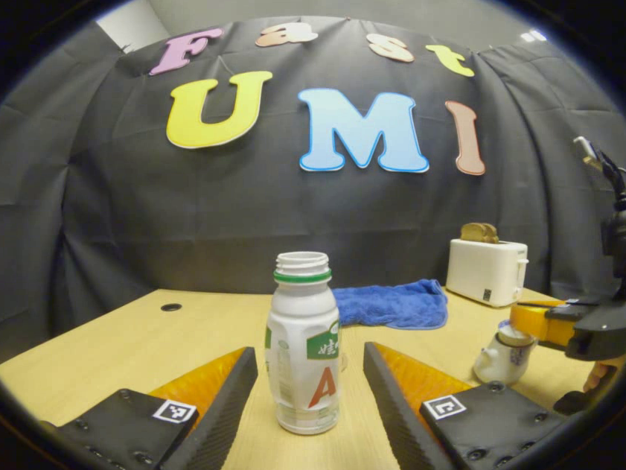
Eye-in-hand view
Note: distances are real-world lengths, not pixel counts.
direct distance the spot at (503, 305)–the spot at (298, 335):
592mm
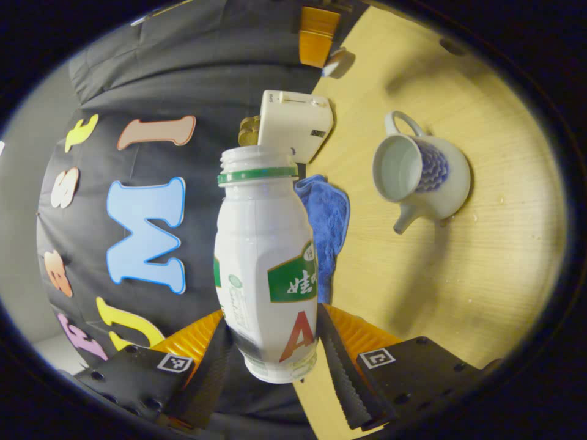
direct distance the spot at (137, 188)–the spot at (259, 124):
456mm
